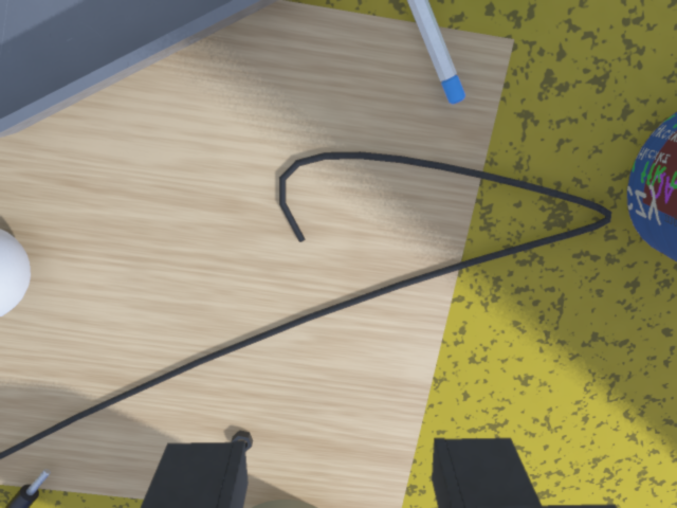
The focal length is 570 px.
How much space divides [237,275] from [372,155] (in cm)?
8.5

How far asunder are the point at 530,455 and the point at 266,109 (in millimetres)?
227

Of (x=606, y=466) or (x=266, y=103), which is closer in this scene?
(x=266, y=103)

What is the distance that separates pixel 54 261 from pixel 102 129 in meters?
0.07

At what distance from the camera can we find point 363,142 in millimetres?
246

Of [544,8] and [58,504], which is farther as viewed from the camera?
[58,504]

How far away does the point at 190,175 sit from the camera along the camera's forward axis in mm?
249

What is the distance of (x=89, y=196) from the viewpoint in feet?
0.82

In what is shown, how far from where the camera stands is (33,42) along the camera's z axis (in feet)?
0.74

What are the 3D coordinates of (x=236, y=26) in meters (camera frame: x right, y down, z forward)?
(-0.041, -0.092, 0.229)

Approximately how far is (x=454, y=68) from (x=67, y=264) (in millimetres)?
194

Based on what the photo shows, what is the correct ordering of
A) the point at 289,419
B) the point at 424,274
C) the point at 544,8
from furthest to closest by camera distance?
the point at 289,419 > the point at 424,274 > the point at 544,8

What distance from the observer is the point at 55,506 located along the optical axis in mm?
310

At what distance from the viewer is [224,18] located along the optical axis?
0.20 metres

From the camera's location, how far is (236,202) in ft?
0.83

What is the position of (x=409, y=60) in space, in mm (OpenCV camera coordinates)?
(30, -80, 235)

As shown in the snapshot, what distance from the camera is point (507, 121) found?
9.66 inches
